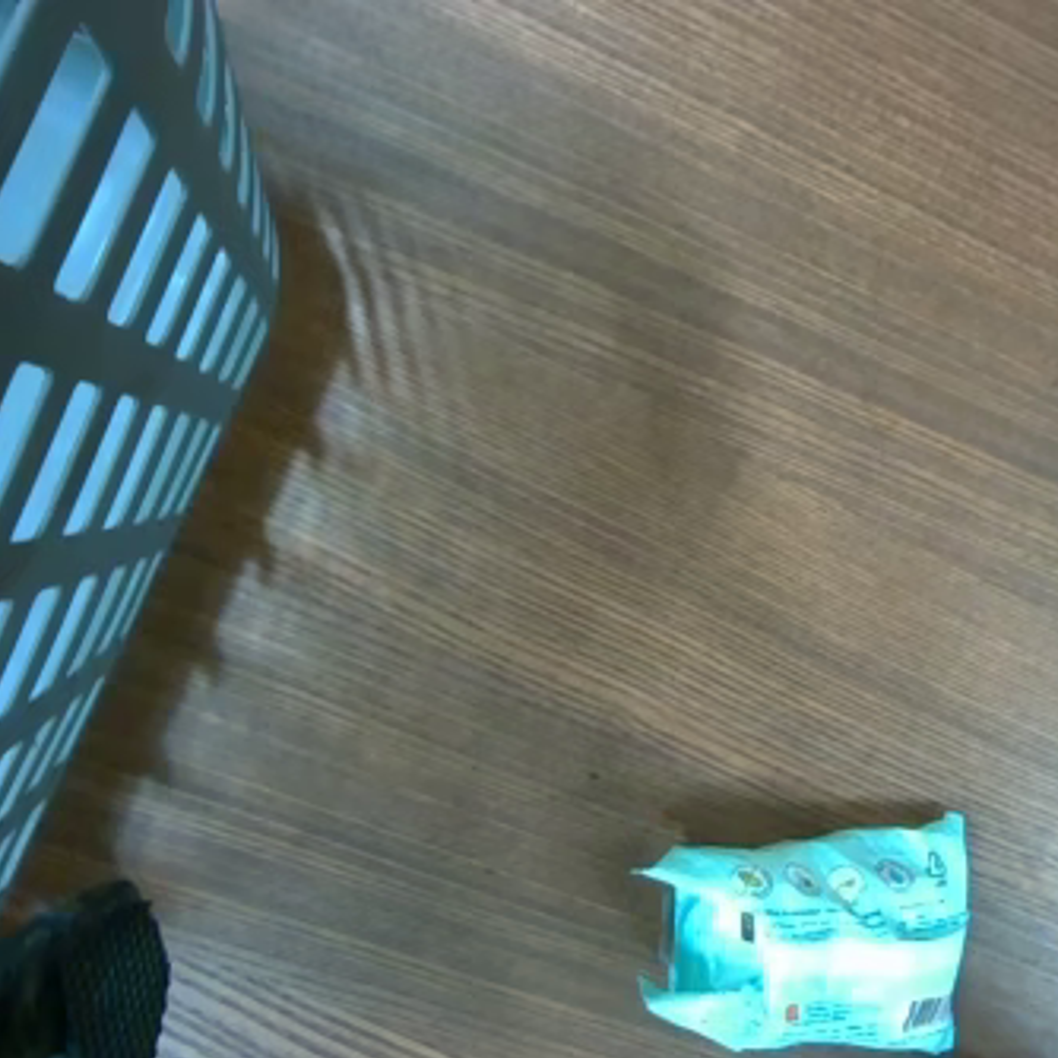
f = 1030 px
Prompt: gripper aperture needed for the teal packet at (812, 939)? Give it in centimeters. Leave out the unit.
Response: 6.2

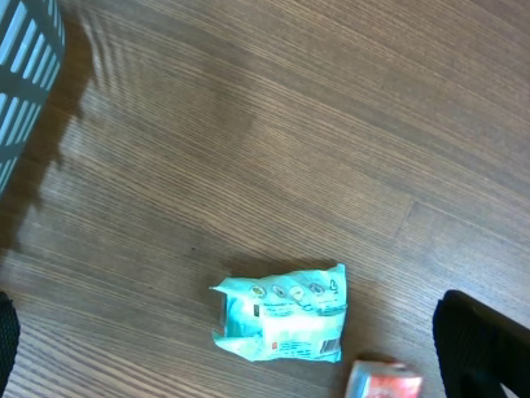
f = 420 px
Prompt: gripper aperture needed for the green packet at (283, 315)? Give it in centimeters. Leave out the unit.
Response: 6.1

